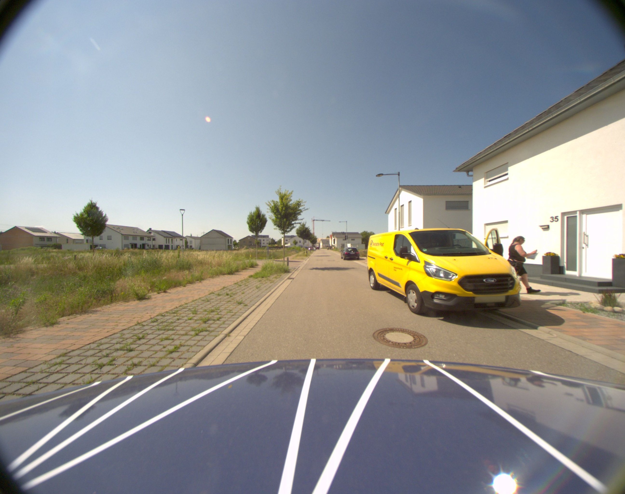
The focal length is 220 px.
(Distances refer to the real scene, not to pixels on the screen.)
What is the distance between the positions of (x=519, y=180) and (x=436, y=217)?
835 centimetres

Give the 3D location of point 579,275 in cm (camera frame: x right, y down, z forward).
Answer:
(882, 87, 728)

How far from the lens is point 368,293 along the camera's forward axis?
25.6 feet

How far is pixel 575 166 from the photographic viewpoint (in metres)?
7.34

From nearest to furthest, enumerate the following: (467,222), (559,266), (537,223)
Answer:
(559,266)
(537,223)
(467,222)

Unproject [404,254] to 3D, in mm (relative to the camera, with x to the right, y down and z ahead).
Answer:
(2142, 114, 5199)

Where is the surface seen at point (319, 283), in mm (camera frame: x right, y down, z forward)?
(264, 1596, 10271)

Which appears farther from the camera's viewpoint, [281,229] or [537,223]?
[281,229]

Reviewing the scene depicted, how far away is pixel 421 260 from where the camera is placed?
15.6ft

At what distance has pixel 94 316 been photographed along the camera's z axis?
5139 mm

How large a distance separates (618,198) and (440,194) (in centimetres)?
1195

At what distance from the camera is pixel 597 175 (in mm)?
6738

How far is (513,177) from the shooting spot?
31.6 ft

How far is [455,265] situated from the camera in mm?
4416

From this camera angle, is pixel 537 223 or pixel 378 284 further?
pixel 537 223

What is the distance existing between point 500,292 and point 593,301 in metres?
4.28

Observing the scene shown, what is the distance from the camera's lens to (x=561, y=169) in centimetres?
777

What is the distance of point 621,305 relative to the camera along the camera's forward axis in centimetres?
531

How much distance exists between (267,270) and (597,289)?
42.7 ft

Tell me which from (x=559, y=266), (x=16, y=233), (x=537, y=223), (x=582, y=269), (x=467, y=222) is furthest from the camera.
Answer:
(x=16, y=233)

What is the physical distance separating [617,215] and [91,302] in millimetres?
14250

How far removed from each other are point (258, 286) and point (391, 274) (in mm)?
5822

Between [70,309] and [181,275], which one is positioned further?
[181,275]
